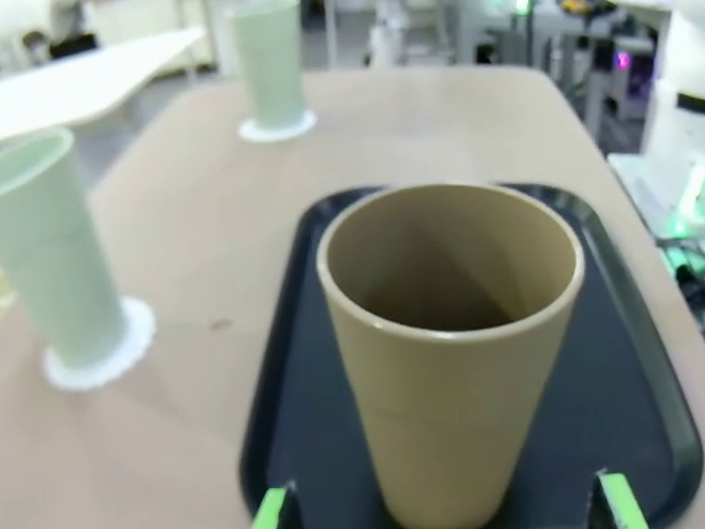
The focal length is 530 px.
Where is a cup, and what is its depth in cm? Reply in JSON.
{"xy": [451, 348], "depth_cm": 14.1}
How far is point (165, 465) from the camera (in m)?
0.29
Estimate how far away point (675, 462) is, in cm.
27.5
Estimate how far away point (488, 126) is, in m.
0.60
